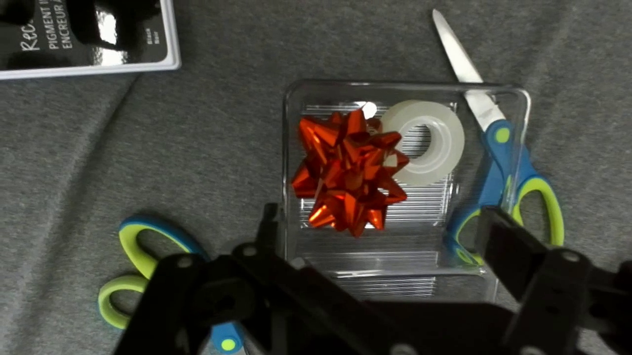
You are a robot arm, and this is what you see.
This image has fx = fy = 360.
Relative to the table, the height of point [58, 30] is 1.7 cm.
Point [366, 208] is 7.0 cm above the table.
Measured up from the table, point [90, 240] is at 0.0 cm.
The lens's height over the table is 23.7 cm.
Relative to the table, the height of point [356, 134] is 6.4 cm.
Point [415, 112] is 2.3 cm above the table.
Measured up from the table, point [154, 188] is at 0.0 cm.
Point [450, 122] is 2.5 cm above the table.
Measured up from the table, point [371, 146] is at 6.8 cm.
